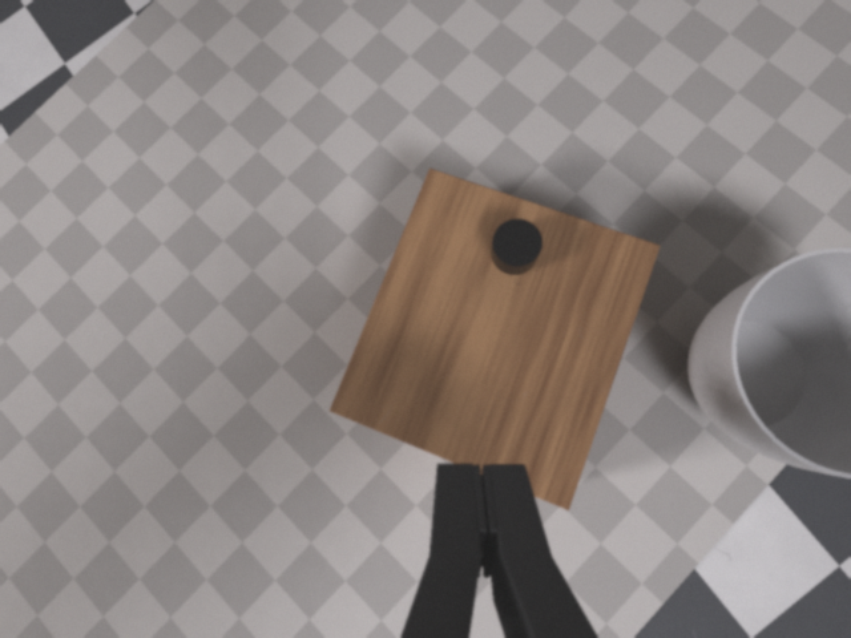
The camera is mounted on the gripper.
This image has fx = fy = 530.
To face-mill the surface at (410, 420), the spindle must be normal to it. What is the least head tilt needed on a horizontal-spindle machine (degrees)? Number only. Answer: 90
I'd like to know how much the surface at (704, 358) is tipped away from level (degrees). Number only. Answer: 85
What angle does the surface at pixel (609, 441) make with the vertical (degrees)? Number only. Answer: 90
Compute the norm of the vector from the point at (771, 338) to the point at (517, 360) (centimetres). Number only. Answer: 13
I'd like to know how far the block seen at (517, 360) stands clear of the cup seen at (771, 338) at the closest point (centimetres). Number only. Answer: 3
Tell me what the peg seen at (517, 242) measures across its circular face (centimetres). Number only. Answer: 2
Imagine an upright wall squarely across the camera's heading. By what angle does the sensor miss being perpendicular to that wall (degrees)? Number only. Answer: 11
